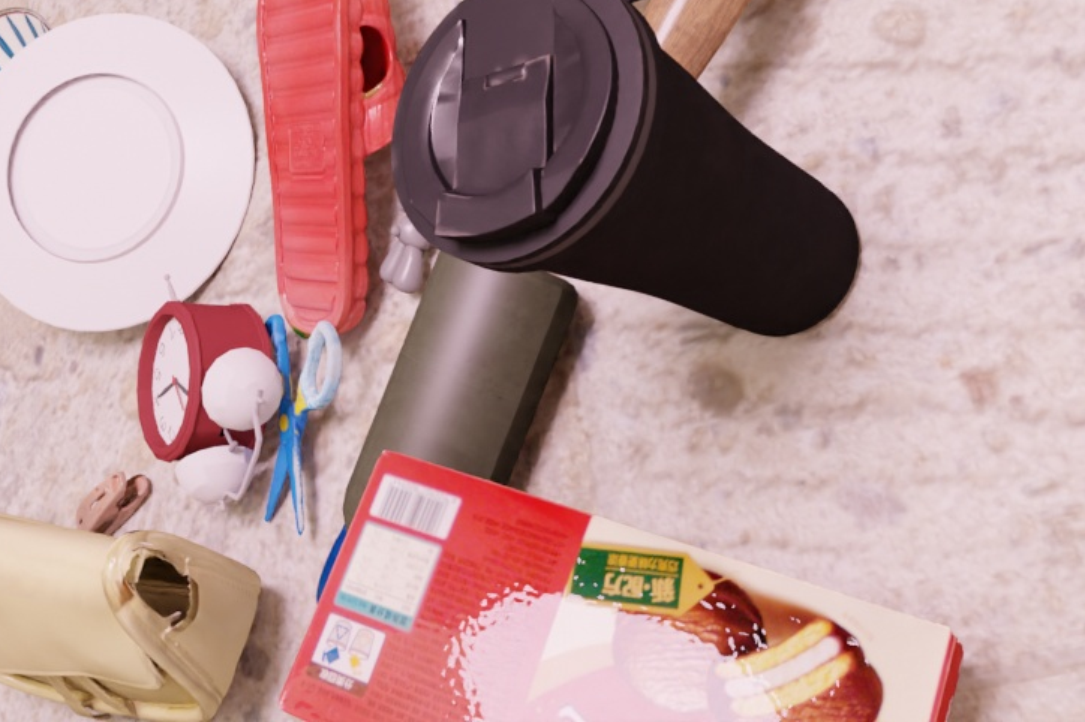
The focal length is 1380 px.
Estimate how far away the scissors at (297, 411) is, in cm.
75.0
